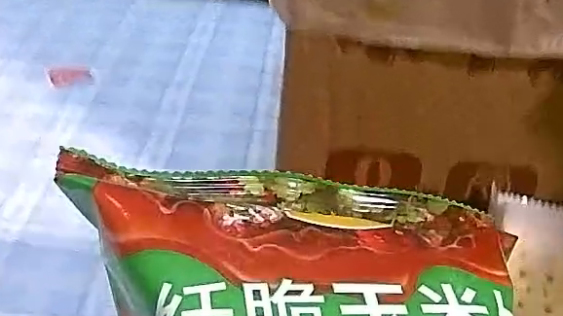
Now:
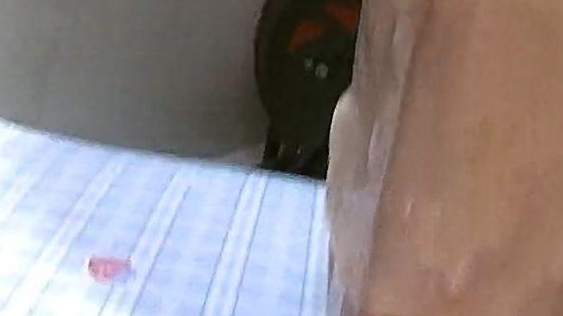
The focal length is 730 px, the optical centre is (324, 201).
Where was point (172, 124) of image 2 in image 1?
hidden
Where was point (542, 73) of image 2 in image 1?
out of view
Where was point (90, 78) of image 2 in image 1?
out of view
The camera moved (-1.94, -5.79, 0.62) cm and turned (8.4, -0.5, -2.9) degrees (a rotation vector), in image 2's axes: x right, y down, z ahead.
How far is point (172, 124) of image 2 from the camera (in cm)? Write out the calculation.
Match in image 1: hidden, so can't triangulate
Depth by eye: about 147.3 cm
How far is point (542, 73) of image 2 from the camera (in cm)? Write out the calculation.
Match in image 1: out of view, so can't triangulate
Depth by eye: about 18.8 cm
